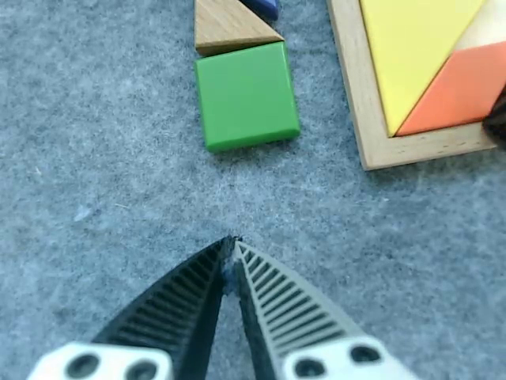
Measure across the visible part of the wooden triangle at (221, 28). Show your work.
True span: about 2.9 cm
Opposite edges: (194, 28), (272, 28)
Span in pixels = 272 - 194 = 78 px
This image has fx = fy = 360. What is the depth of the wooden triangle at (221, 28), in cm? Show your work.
Depth = focal length * true span / span in pixels = 360 * 2.9 / 78 = 13.4 cm
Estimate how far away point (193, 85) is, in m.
0.142
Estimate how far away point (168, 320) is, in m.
0.089
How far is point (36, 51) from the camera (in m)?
0.152
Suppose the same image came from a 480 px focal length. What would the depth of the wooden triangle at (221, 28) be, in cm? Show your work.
Depth = focal length * true span / span in pixels = 480 * 2.9 / 78 = 17.8 cm
